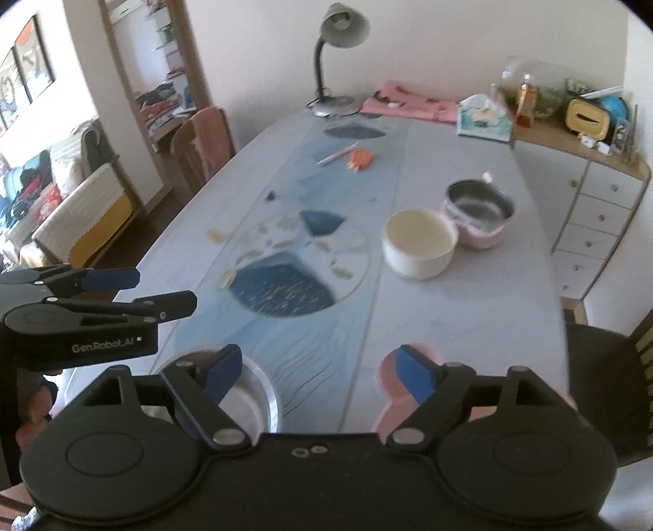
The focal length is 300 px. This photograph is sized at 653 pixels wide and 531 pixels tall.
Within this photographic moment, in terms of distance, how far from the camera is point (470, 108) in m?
0.688

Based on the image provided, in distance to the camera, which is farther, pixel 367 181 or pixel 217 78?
pixel 217 78

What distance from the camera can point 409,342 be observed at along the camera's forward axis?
37.5 cm

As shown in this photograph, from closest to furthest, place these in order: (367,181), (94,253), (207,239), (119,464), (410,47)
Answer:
1. (119,464)
2. (207,239)
3. (367,181)
4. (410,47)
5. (94,253)

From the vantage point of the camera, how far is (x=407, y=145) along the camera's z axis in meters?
0.725

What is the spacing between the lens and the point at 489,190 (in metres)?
0.458

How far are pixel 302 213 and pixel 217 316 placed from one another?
260 millimetres

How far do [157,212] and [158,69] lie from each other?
204.4 cm

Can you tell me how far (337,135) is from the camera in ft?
2.651

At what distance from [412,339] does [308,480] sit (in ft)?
1.168

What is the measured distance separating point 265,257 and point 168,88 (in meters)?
4.066

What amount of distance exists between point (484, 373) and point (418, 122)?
79.2 cm

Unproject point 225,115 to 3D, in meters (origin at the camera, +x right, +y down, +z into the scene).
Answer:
(-0.446, -0.767, 1.238)

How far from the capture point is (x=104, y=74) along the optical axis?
133.7cm

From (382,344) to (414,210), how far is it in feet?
0.710

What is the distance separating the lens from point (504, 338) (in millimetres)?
352

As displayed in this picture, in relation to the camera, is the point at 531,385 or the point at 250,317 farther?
the point at 250,317

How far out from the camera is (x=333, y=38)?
0.665m

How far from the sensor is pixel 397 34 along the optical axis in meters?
0.820

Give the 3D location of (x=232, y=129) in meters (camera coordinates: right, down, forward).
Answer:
(-0.443, -0.749, 1.357)

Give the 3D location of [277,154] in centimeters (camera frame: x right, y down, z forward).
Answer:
(-11.7, -33.7, 77.5)

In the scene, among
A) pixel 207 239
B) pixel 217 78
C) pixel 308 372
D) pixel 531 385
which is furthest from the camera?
pixel 217 78

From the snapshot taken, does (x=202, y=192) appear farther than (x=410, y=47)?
No
